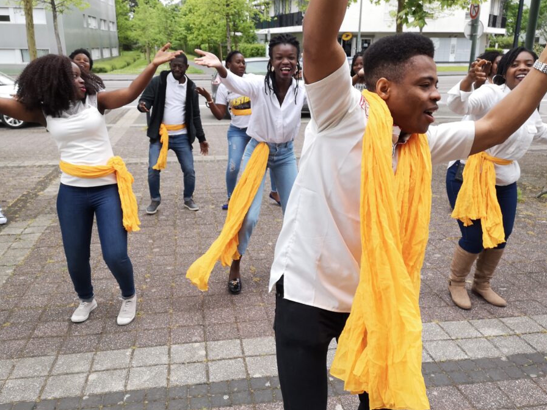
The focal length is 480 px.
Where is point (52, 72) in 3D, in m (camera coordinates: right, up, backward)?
(-1.44, 0.86, -3.09)

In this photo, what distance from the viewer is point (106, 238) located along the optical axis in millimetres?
3374

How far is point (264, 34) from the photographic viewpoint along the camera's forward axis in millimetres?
52849

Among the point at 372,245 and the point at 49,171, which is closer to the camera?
the point at 372,245

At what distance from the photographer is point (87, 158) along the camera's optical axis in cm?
329

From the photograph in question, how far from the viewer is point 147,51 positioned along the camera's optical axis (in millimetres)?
43515

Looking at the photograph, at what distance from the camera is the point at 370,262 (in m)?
1.64

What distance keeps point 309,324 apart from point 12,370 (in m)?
2.26

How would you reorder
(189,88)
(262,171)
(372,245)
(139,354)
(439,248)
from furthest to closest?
1. (189,88)
2. (439,248)
3. (262,171)
4. (139,354)
5. (372,245)

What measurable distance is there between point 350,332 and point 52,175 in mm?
7513

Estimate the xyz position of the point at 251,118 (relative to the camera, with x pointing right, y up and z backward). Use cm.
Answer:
(-18, 72, -395)

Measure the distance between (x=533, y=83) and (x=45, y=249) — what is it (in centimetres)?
467

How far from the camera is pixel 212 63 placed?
3.13 meters

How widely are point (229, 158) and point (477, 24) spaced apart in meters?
7.29

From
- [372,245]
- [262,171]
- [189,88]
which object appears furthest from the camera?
[189,88]

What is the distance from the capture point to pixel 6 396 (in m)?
2.76

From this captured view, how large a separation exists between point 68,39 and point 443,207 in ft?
103

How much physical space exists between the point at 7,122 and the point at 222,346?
11.8 meters

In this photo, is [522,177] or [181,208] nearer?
[181,208]

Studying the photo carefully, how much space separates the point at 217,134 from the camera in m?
11.7

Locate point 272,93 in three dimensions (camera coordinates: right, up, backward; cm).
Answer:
(-1, 90, -386)

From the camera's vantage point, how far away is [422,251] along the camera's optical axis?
1802 mm

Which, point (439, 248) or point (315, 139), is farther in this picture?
point (439, 248)
